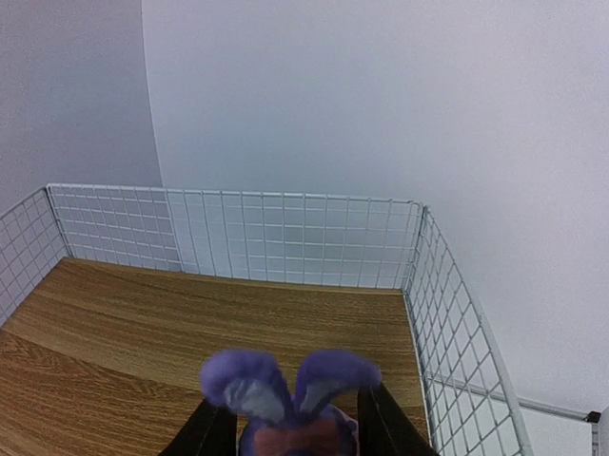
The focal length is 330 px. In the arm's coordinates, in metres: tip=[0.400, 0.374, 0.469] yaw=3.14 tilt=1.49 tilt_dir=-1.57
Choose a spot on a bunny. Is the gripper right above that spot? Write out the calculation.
Bunny: at (301, 422)
Spot straight below the gripper: (295, 395)
Error right in the image ~ 0.002 m
Error up in the image ~ -0.010 m
Image right, in the arm's axes = (cos(yaw), sin(yaw)) = (cos(3.14), sin(3.14)) = (-1.000, 0.002)
Image up, in the arm's axes = (-sin(yaw), cos(yaw)) = (-0.002, -1.000)
Move = error right * image right + error up * image up = 0.002 * (-1.000, 0.002) + (-0.010) * (-0.002, -1.000) = (-0.002, 0.010) m
Goal = tip + move = (0.400, 0.374) + (-0.002, 0.010) = (0.398, 0.384) m
Length of the move = sqrt((-0.002)**2 + 0.010**2) = 0.010 m
Lined up (within 0.02 m)? 0.010 < 0.02, so yes
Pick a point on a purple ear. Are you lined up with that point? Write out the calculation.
Purple ear: at (330, 372)
Spot straight below the gripper: (295, 395)
Error right in the image ~ 0.009 m
Error up in the image ~ -0.004 m
Image right, in the arm's axes = (cos(yaw), sin(yaw)) = (cos(3.14), sin(3.14)) = (-1.000, 0.002)
Image up, in the arm's axes = (-sin(yaw), cos(yaw)) = (-0.002, -1.000)
Move = error right * image right + error up * image up = 0.009 * (-1.000, 0.002) + (-0.004) * (-0.002, -1.000) = (-0.009, 0.004) m
Goal = tip + move = (0.400, 0.374) + (-0.009, 0.004) = (0.391, 0.378) m
Length of the move = sqrt((-0.009)**2 + 0.004**2) = 0.010 m
Lined up (within 0.02 m)? 0.010 < 0.02, so yes
